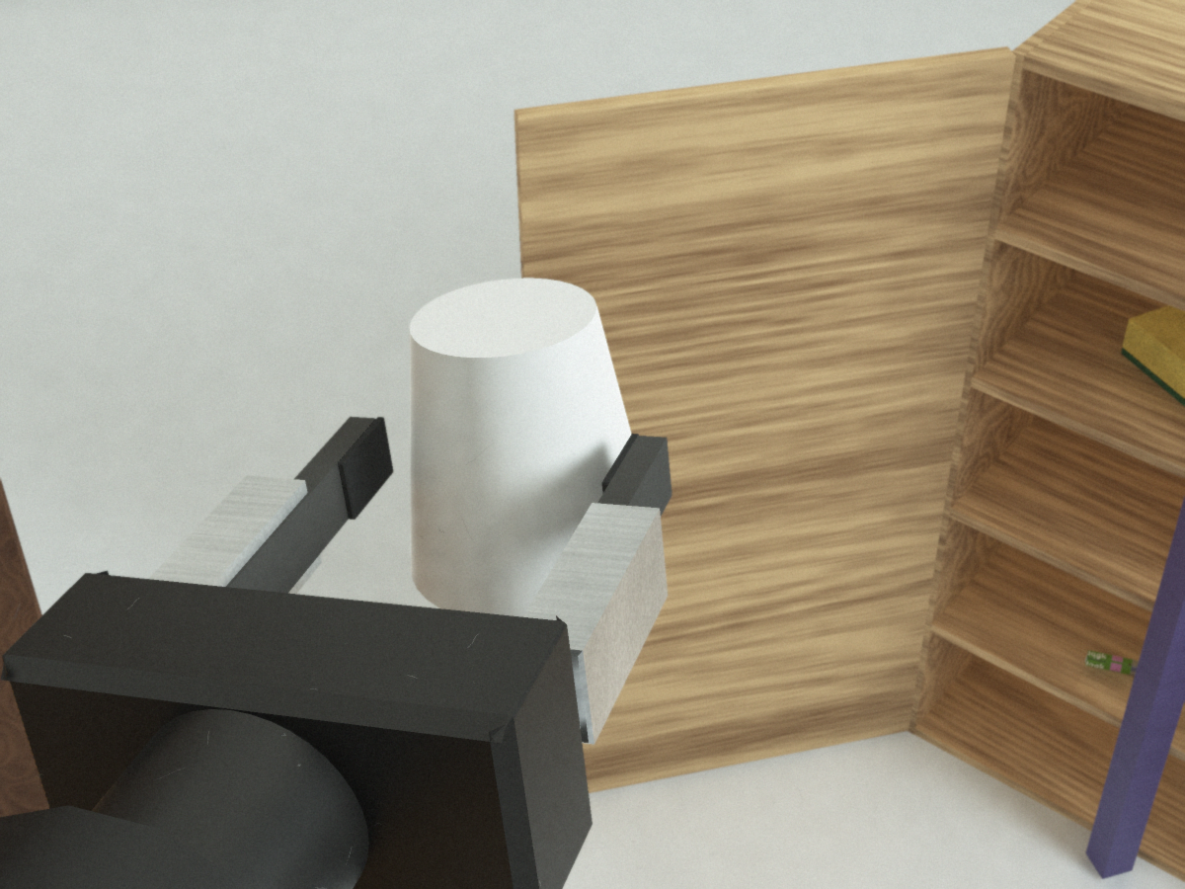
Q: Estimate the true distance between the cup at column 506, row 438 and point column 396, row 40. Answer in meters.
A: 2.5 m.
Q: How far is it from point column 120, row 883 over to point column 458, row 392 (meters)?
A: 0.2 m.
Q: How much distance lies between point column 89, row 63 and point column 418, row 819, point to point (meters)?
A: 2.7 m.
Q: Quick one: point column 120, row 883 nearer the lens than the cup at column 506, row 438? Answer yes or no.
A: Yes.
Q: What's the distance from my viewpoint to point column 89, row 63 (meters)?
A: 2.8 m.
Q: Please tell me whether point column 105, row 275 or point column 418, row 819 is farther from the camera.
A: Point column 105, row 275.
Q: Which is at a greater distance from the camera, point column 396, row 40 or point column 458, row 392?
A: Point column 396, row 40.
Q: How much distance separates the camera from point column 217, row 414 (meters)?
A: 2.2 m.
